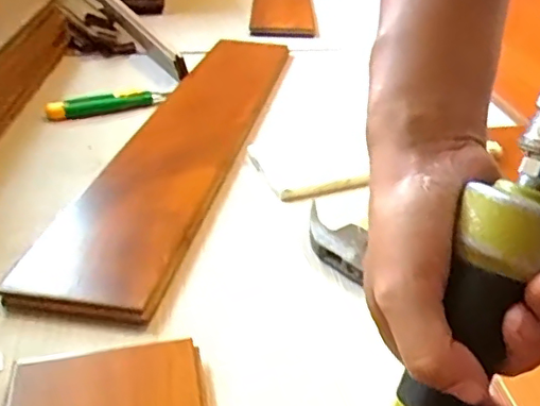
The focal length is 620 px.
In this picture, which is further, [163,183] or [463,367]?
[163,183]

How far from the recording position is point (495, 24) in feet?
1.043

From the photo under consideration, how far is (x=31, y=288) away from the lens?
482 millimetres

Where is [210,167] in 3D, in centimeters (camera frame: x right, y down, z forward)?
(-6.5, -3.9, 68.2)

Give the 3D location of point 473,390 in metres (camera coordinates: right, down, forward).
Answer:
(0.087, 0.080, 0.261)

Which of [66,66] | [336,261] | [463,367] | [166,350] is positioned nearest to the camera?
[463,367]

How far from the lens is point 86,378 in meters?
0.428

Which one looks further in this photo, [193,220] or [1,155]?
[1,155]

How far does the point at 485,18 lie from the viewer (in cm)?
31.6

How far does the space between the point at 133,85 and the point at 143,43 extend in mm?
114

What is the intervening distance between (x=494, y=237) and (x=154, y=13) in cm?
112.1

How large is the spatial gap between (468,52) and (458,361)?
0.513ft

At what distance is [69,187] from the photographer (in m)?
0.815

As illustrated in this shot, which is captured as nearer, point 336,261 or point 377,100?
point 377,100

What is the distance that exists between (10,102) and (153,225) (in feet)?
1.016

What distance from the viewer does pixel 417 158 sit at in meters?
0.286

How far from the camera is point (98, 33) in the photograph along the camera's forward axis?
39.97 inches

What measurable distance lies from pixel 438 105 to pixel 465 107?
0.017m

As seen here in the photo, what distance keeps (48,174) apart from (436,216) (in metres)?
0.640

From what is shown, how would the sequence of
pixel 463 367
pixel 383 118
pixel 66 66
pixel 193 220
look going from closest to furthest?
pixel 463 367, pixel 383 118, pixel 193 220, pixel 66 66

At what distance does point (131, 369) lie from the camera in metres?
0.435

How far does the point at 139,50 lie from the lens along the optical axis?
1.035 metres

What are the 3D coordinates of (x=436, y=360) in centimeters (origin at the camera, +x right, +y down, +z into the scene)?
(7.0, 6.6, 25.6)
